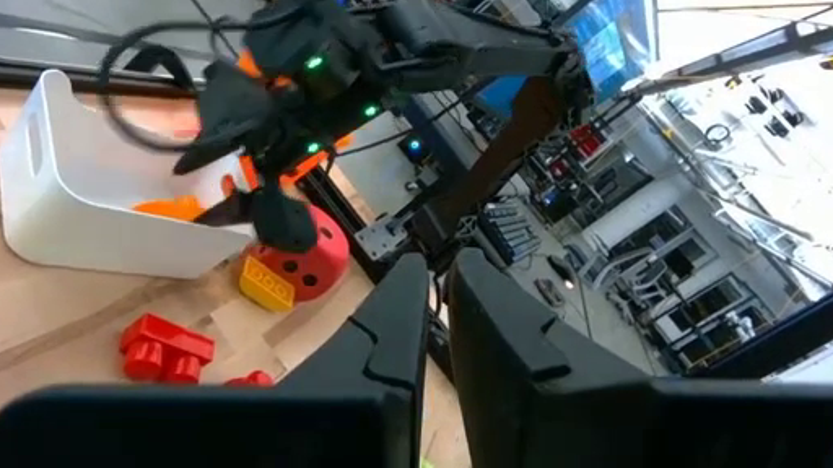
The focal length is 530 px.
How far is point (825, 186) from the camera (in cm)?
407.5
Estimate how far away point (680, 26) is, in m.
3.824
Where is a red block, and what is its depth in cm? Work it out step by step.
Location: (166, 351)
Endpoints: (120, 345), (213, 352)
Apparent size = √((213 − 120)² + (352 − 345)²) = 93 px
True size ≈ 6.7 cm
Depth = focal length × true size ÷ apparent size = 530 × 6.7 ÷ 93 = 38.2 cm
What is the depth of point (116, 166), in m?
0.501
